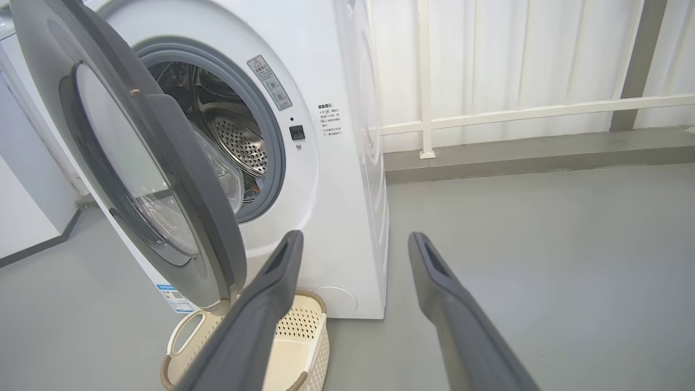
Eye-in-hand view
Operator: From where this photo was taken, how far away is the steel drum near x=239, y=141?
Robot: 29.5 inches.
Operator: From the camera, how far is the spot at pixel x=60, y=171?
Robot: 54.6 inches.
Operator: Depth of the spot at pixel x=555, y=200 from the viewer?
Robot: 35.8 inches.
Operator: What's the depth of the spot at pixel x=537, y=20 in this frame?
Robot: 36.8 inches.
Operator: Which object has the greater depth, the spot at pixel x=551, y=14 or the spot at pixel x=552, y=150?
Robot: The spot at pixel x=552, y=150.
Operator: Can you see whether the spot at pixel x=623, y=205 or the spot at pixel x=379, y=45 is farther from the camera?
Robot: The spot at pixel x=379, y=45.
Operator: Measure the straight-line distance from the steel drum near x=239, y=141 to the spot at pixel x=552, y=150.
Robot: 48.7 inches.
